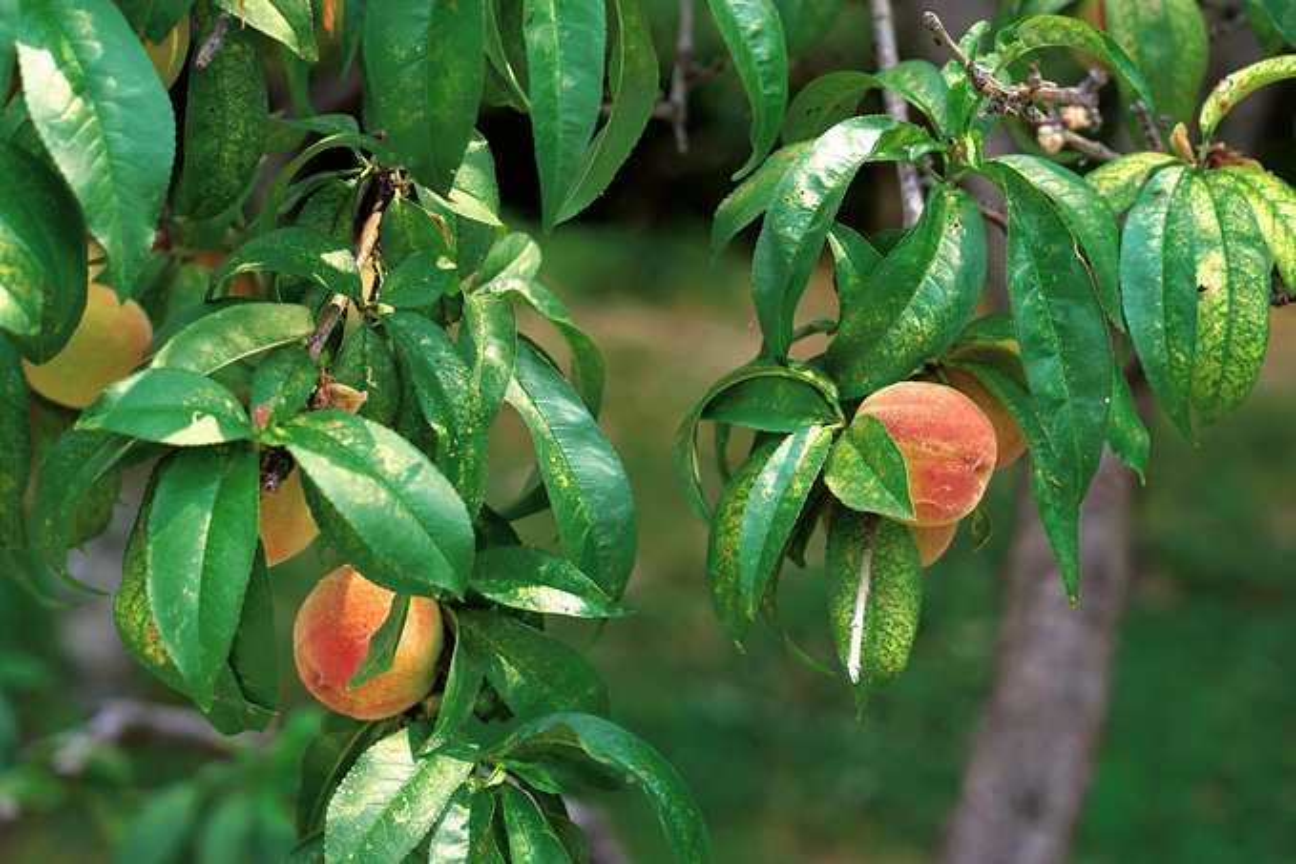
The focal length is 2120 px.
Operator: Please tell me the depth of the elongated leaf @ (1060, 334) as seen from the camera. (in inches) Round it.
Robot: Depth: 32 in.
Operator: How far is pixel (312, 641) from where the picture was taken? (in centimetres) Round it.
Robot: About 91 cm from the camera.
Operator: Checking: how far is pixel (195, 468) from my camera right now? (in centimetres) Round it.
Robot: It's roughly 76 cm from the lens.
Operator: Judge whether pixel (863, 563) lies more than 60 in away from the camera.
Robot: no
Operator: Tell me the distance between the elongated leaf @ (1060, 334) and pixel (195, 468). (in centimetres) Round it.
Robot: Around 33 cm, point to point.
